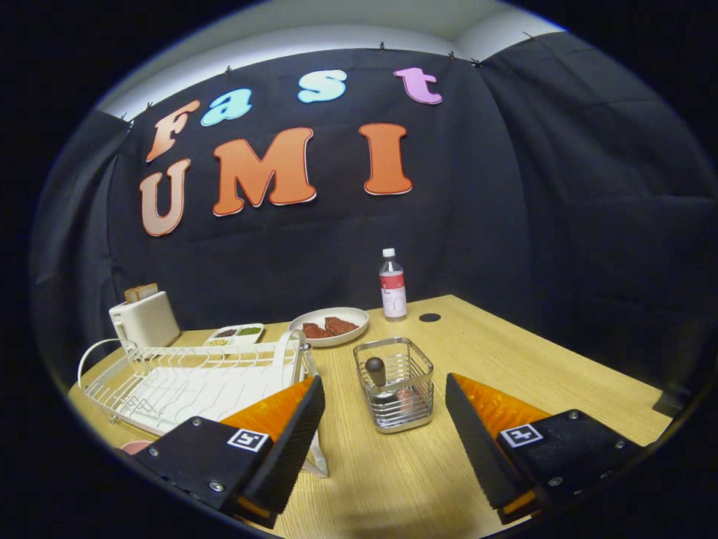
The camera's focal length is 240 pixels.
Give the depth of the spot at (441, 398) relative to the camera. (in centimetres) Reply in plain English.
I'd say 24.0 centimeters.
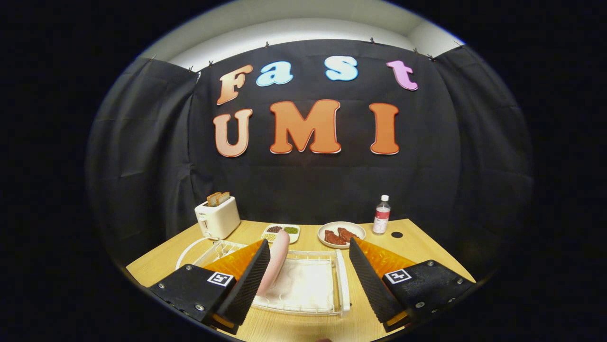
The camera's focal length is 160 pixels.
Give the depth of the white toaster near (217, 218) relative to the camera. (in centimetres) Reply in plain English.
I'd say 50.5 centimeters.
